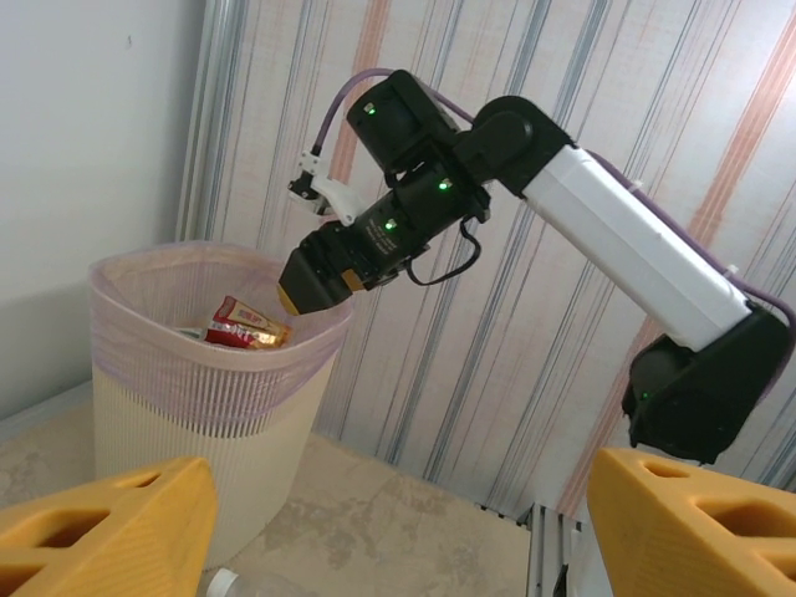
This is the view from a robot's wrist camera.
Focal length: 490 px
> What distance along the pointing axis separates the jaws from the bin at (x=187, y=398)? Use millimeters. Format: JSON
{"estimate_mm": 288}
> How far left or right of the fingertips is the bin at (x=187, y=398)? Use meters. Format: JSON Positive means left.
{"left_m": 0.193}
